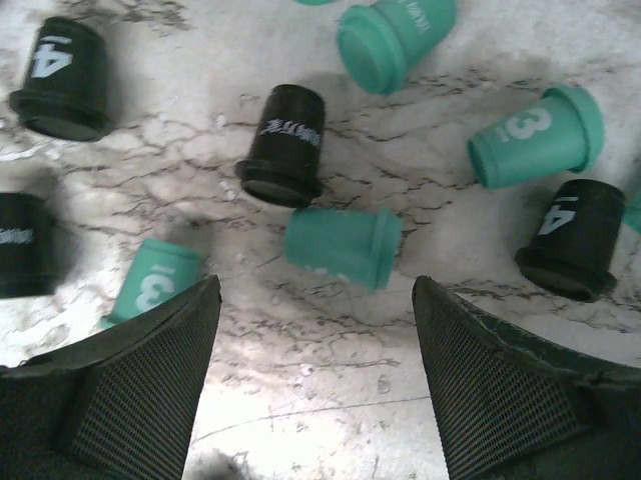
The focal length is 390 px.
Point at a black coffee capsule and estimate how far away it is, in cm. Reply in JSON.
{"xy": [61, 100], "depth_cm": 14.7}
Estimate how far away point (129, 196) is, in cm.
18.0
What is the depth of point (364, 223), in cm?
14.9
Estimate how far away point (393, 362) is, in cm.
18.1
